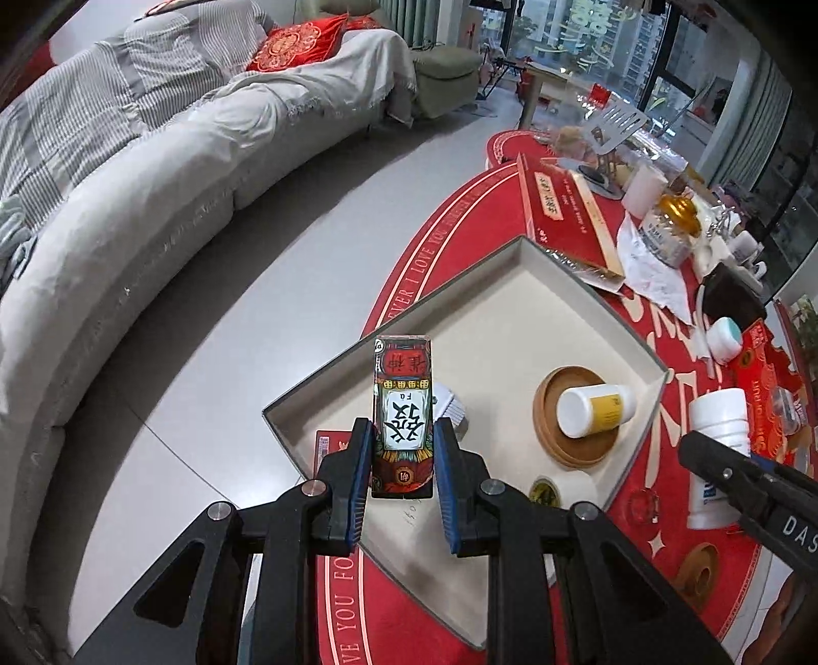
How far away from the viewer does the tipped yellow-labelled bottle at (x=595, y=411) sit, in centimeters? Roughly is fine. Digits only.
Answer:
18
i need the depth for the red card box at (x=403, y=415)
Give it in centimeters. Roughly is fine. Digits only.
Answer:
12
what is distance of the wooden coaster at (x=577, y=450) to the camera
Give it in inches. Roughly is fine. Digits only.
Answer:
8
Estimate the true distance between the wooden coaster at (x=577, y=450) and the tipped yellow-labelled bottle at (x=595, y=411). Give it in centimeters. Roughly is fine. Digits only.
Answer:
5
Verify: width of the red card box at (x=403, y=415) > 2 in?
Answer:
No.
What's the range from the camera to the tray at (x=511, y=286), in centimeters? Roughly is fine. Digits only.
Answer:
30
